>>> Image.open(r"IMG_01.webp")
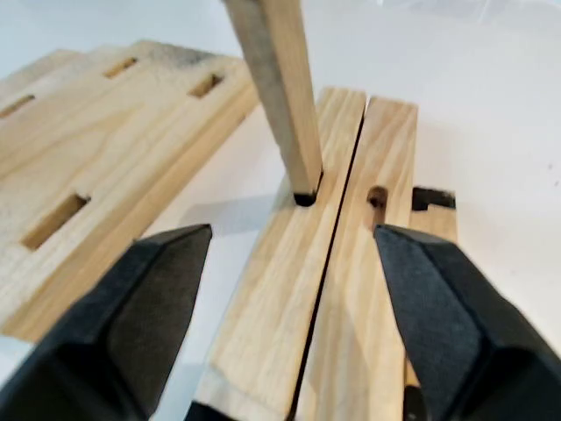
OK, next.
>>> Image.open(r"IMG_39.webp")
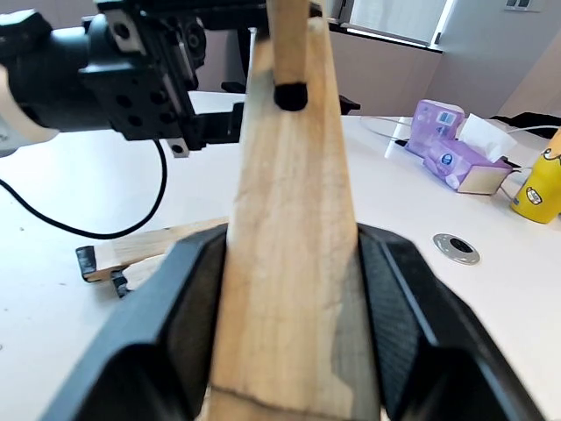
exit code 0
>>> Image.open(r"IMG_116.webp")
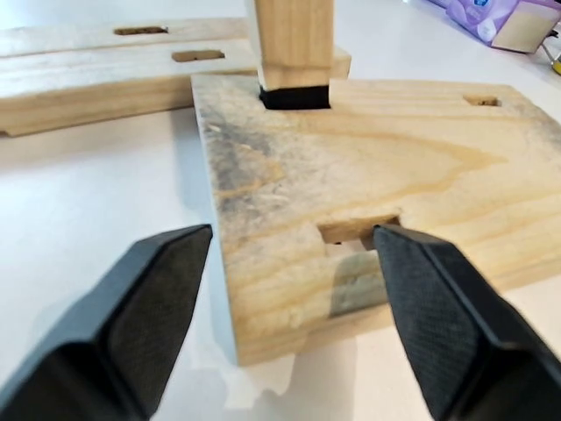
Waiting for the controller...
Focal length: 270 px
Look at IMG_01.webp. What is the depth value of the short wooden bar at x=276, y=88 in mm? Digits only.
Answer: 78
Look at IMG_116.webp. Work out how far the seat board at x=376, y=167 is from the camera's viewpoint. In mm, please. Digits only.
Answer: 129
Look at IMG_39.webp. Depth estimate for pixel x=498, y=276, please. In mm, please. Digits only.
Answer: 329
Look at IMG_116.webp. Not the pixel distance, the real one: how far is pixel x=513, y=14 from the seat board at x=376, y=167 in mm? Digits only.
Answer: 415
